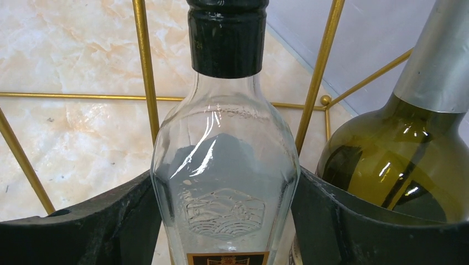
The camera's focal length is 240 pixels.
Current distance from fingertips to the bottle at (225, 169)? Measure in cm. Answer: 5.3 cm.
